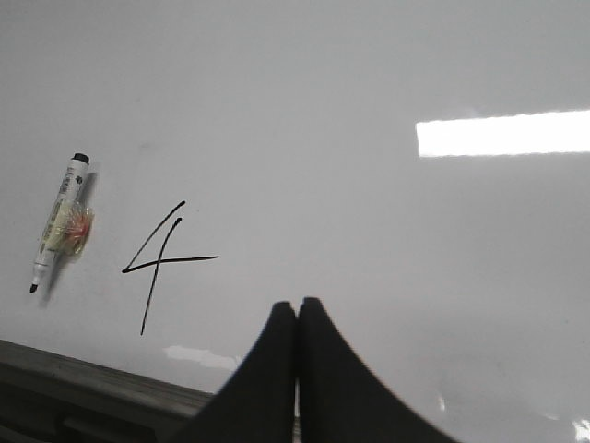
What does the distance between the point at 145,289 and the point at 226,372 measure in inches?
4.16

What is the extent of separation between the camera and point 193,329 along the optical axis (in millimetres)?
345

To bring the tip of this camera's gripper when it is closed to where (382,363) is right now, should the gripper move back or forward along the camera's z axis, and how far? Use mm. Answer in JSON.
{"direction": "forward", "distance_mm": 166}

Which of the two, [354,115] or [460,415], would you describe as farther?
[354,115]

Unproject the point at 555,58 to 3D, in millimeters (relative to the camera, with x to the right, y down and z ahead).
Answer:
(169, -101, 299)

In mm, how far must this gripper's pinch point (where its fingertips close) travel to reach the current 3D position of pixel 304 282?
205

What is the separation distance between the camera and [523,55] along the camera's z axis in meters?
0.309

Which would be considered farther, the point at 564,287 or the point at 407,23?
the point at 407,23

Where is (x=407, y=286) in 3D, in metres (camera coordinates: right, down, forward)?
(0.070, 0.048, 0.292)

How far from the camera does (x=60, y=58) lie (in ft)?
1.796

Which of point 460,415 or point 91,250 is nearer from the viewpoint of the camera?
point 460,415

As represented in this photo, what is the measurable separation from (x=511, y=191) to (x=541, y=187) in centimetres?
1.7

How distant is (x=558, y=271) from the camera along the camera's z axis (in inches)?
10.24

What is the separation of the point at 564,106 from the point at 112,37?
1.524ft

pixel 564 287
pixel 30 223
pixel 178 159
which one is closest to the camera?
pixel 564 287

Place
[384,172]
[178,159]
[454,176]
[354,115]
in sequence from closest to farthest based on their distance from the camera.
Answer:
[454,176] < [384,172] < [354,115] < [178,159]

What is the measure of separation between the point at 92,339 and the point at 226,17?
32.3 centimetres

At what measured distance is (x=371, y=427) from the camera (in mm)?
64

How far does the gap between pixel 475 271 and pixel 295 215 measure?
5.23 inches

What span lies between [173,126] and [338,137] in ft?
0.566

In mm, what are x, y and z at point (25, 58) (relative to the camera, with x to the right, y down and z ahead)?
(-347, -195, 578)

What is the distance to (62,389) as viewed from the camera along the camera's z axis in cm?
37.3

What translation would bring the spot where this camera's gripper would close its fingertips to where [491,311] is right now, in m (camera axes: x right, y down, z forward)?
(0.113, 0.027, 0.150)

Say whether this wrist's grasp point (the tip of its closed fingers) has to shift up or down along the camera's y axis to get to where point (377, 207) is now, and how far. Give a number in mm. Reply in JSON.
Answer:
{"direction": "up", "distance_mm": 35}

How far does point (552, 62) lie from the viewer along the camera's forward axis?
30.0 cm

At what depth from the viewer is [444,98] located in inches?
12.76

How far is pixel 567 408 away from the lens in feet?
0.779
